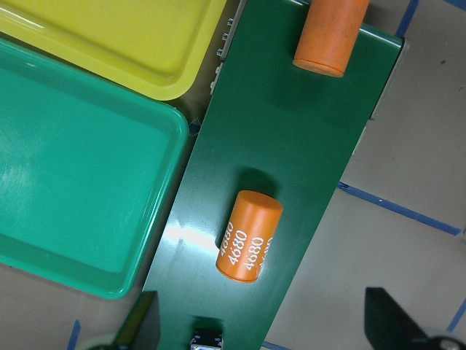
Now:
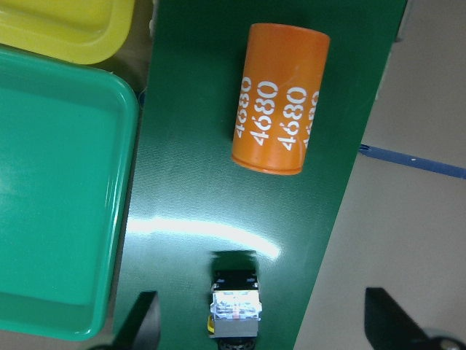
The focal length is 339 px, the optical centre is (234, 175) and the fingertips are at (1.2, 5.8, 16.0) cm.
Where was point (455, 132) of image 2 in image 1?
[414, 185]
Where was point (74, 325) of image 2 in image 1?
[107, 287]
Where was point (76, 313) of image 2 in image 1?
[110, 278]
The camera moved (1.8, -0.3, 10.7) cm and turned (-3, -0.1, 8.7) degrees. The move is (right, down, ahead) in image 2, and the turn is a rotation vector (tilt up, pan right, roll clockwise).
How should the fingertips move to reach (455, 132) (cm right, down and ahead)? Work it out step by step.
Same point in image 1: (414, 185)
Lens distortion: small
Without the rotation = (414, 185) rotated by (3, 0.1, -8.7) degrees = (413, 140)
Disparity in x = 413 − 455 = -42 px
Pixels from centre = 413 − 234 = 179 px
Depth = (focal length × move right − pixels from centre × move ahead) ÷ disparity = (339 × 1.8 − 179 × 10.7) ÷ (-42) = (610.2 − 1915.3) ÷ (-42) = -1305.1 ÷ (-42) = 31.1 cm
Right of the camera = (x − centre x) × depth ÷ focal length = (455 − 234) × 31.1 ÷ 339 = 20.3 cm
Down from the camera = (y − centre y) × depth ÷ focal length = (132 − 175) × 31.1 ÷ 339 = -3.9 cm
Offset = (right, down, depth) − fingertips = (20.3, -3.9, 31.1) − (1.2, 5.8, 16.0) = (19.1, -9.7, 15.1) cm
Between the fingers? no
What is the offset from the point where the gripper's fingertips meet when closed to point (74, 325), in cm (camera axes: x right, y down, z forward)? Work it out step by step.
Same point in image 1: (107, 287)
Lens distortion: small
Without the rotation = (107, 287) rotated by (3, 0.1, -8.7) degrees = (127, 285)
Disparity in x = 127 − 74 = 53 px
Pixels from centre = 127 − 234 = -107 px
Depth = (focal length × move right − pixels from centre × move ahead) ÷ disparity = (339 × 1.8 − (-107) × 10.7) ÷ 53 = (610.2 − (-1144.9)) ÷ 53 = 1755.1 ÷ 53 = 33.1 cm
Right of the camera = (x − centre x) × depth ÷ focal length = (74 − 234) × 33.1 ÷ 339 = -15.6 cm
Down from the camera = (y − centre y) × depth ÷ focal length = (325 − 175) × 33.1 ÷ 339 = 14.6 cm
Offset = (right, down, depth) − fingertips = (-15.6, 14.6, 33.1) − (1.2, 5.8, 16.0) = (-16.8, 8.8, 17.1) cm
Between the fingers? no
